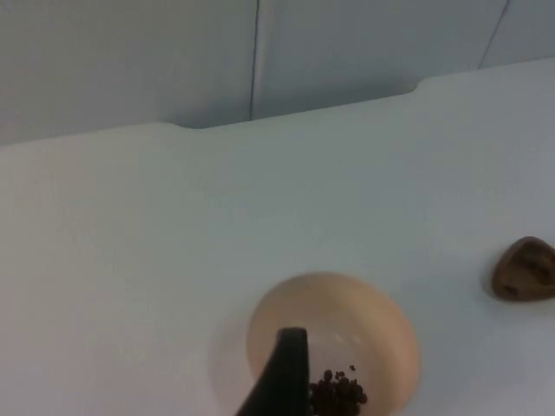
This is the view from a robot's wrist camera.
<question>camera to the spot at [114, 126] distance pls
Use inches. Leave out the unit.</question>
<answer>27.4</answer>
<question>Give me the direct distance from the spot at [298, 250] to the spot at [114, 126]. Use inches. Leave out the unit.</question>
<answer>11.8</answer>
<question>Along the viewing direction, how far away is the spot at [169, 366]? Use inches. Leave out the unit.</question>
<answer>19.1</answer>
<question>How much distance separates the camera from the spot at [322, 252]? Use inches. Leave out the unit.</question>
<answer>23.4</answer>
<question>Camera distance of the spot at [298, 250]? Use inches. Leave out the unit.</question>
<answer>23.3</answer>
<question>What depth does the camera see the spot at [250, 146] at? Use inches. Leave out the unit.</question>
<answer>27.7</answer>
